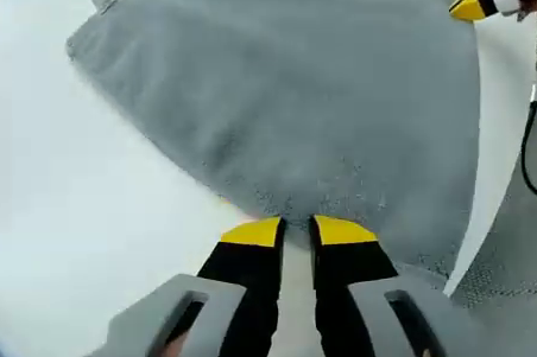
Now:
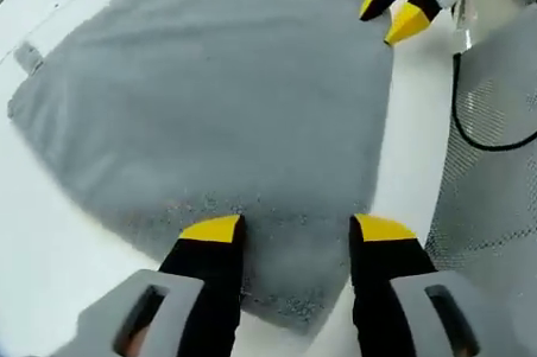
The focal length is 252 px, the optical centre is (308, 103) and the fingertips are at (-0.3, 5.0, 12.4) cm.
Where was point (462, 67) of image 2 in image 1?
[535, 116]
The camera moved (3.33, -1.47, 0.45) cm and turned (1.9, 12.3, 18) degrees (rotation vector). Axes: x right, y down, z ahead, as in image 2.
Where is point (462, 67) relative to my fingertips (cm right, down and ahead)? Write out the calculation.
Same point in image 1: (535, 116)
Lens distortion: too large to triangulate
Depth ~ 24.1 cm
Right of the camera ~ 17.3 cm
Down from the camera ~ -4.1 cm
Offset = (right, down, depth) - fingertips = (17.3, -4.1, 24.1) - (-0.3, 5.0, 12.4) = (17.6, -9.1, 11.7) cm
Would the fingertips close on that exact spot? no
